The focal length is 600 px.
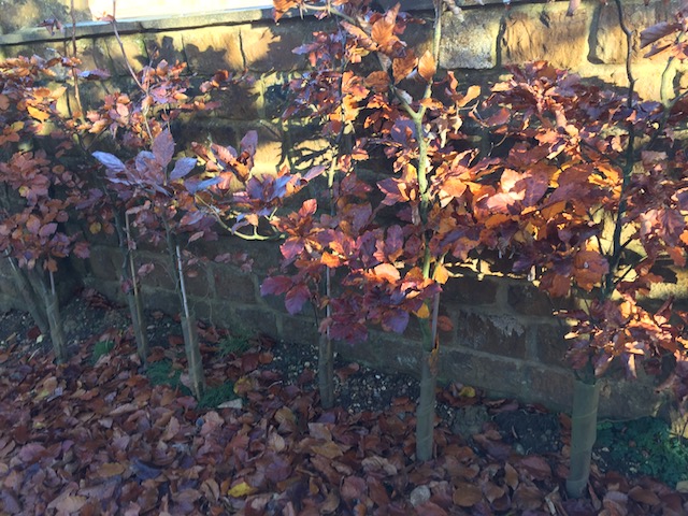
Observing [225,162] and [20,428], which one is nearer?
[225,162]

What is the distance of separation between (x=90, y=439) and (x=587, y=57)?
7.54ft

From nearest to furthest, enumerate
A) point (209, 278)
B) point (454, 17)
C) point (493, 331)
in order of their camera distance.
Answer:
point (454, 17)
point (493, 331)
point (209, 278)

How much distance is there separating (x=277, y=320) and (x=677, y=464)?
1.73 m

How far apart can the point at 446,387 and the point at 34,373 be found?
2.00 meters

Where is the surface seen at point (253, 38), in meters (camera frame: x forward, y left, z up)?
(2.38, 0.36, 0.88)

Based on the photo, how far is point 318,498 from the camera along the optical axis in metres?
2.02

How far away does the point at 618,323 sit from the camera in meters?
1.62

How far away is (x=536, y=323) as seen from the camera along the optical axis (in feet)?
7.42

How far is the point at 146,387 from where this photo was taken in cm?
269

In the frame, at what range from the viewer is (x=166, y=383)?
8.84 ft

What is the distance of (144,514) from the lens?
2.04m

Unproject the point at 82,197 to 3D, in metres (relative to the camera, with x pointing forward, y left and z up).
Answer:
(2.78, 1.22, 0.28)

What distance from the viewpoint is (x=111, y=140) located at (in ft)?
9.46

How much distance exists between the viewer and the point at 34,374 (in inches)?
115

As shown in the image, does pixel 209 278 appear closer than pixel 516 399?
No

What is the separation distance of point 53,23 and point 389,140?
5.22 feet

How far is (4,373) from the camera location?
2.99 meters

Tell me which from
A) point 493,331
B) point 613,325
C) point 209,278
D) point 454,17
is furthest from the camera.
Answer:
point 209,278

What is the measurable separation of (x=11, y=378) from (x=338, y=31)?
7.55 ft

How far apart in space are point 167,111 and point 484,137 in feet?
4.70

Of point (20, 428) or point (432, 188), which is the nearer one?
point (432, 188)

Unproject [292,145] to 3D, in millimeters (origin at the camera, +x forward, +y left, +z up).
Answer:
(2473, 212, 465)
